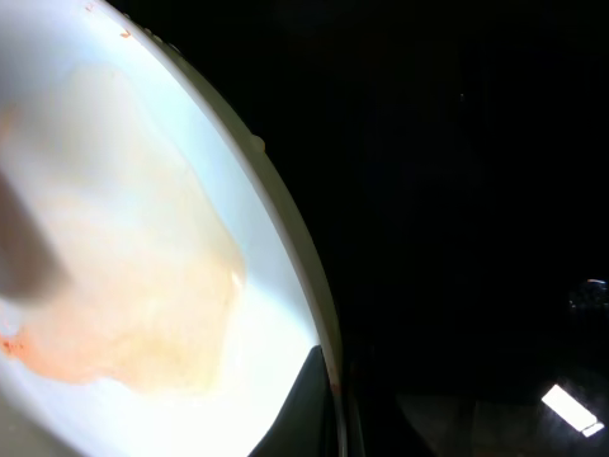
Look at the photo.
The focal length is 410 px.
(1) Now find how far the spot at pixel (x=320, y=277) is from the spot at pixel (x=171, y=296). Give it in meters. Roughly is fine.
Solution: 0.06
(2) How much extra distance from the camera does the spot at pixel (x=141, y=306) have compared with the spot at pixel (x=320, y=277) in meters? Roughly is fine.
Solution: 0.04
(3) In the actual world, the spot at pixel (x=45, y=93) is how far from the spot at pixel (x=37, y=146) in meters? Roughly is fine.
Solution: 0.02
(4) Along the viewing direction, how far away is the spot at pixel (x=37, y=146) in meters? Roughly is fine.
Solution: 0.13
